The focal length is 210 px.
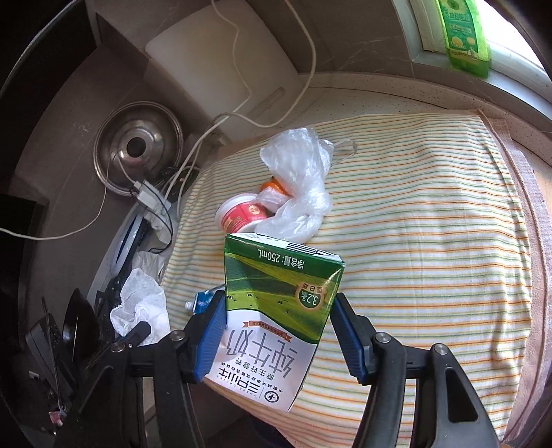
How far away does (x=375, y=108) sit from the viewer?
1.099 feet

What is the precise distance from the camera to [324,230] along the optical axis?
25.3 centimetres

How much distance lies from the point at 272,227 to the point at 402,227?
0.145 metres

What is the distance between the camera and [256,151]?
39.5 cm

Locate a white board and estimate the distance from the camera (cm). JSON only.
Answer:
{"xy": [221, 65], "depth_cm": 35.4}

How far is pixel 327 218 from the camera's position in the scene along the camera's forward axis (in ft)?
0.848

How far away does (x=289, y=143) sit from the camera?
10.00 inches

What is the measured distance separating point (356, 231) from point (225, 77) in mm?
448

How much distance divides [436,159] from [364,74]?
0.296m

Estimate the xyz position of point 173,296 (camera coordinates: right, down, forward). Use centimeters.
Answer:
(-17.9, 9.8, 32.2)

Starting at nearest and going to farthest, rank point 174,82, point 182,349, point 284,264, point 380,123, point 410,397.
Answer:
point 182,349 < point 284,264 < point 410,397 < point 380,123 < point 174,82

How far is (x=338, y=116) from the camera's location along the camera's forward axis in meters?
0.371

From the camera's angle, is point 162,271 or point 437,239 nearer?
point 437,239

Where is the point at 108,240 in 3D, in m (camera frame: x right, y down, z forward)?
(-0.616, 0.002, 0.593)

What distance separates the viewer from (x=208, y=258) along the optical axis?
12.96 inches

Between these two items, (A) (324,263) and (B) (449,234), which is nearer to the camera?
(A) (324,263)

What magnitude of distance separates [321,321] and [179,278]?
31.9 centimetres

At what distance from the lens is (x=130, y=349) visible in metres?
0.062
